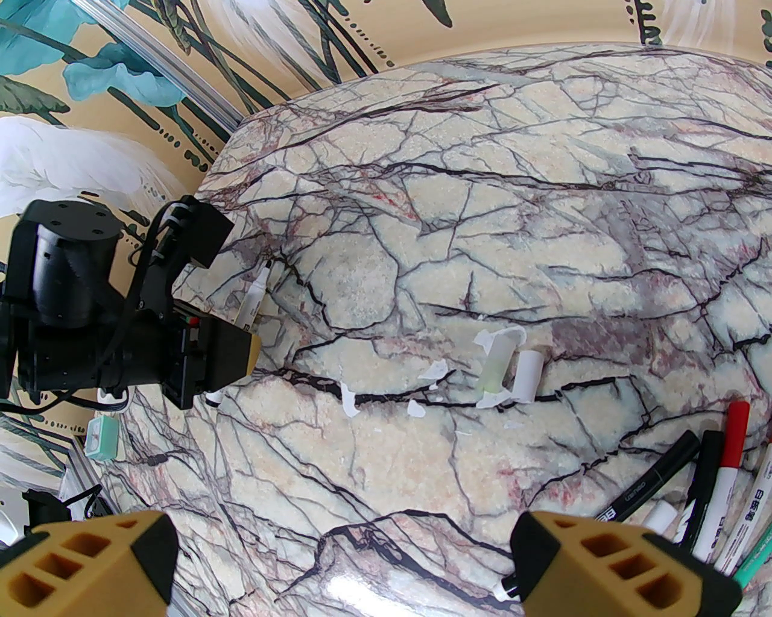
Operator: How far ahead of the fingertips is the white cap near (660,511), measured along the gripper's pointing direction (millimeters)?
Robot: 21 millimetres.
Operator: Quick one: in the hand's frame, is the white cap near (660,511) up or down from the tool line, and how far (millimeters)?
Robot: Down by 79 millimetres.
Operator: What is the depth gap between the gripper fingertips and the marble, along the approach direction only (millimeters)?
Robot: 215 millimetres.
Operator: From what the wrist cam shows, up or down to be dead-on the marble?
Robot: Up.
